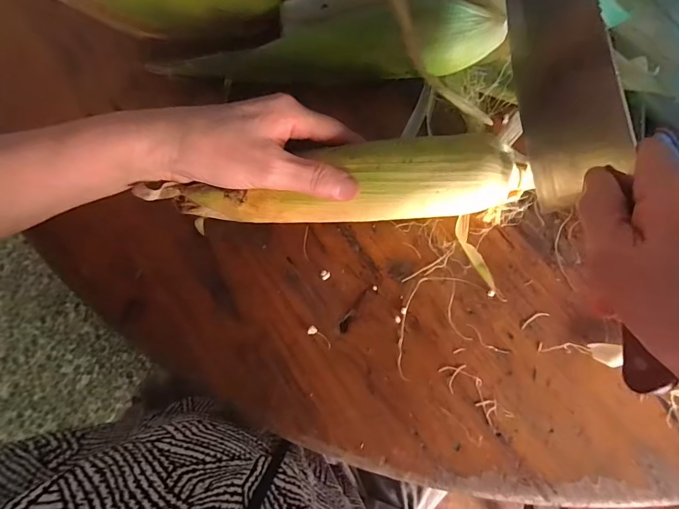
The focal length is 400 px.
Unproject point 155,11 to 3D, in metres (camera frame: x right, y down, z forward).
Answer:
(-0.154, -0.204, 0.335)

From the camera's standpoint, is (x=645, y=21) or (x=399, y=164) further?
(x=645, y=21)

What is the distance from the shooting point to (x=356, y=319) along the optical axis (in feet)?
1.04

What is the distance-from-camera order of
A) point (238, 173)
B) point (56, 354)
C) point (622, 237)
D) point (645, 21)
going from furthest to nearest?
point (56, 354)
point (645, 21)
point (238, 173)
point (622, 237)

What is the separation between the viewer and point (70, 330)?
114.3 centimetres

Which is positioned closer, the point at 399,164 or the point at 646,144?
the point at 646,144

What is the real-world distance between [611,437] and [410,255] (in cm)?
20.4

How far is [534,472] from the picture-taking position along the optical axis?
297 millimetres

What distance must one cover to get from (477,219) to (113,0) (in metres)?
0.35

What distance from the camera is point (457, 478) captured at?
0.967 feet

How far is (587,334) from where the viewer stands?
1.039ft

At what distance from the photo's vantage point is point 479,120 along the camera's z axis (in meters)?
0.35

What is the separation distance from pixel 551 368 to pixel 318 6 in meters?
0.36

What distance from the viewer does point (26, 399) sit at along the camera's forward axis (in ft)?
3.53

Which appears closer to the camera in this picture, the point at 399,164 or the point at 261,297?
the point at 399,164

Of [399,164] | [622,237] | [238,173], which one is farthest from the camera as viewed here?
[399,164]

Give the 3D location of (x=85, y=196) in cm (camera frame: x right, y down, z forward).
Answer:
(-17.6, -4.0, 27.7)

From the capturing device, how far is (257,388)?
1.009 feet

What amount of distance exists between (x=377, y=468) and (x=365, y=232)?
0.18m

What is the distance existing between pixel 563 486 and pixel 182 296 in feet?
1.06

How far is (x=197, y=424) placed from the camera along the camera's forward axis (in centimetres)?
29.1

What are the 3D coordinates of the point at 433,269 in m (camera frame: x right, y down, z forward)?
(0.077, 0.012, 0.326)

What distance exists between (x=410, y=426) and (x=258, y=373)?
121mm
